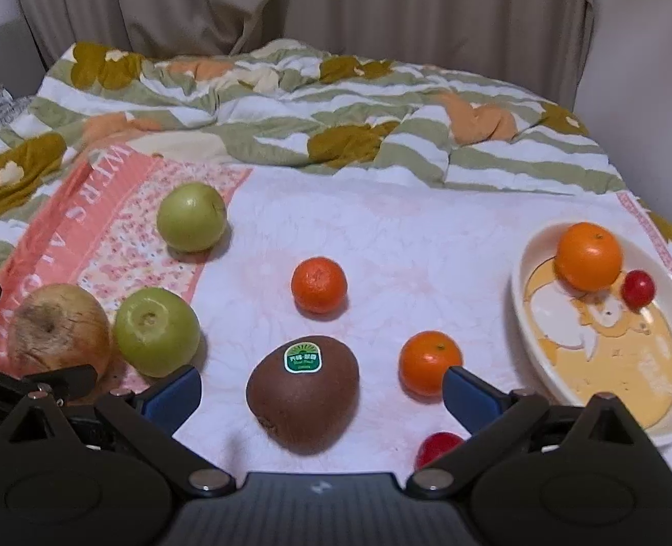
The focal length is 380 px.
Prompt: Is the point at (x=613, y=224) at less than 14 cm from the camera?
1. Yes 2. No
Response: 2

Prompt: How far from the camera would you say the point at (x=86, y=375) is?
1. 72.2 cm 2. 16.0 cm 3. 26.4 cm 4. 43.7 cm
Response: 2

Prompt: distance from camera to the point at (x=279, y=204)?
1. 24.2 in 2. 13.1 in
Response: 2

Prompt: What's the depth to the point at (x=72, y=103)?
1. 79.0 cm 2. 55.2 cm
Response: 1

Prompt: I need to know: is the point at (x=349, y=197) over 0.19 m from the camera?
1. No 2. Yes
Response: 2

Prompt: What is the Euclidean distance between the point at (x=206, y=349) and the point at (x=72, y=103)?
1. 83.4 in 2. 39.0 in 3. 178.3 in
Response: 2

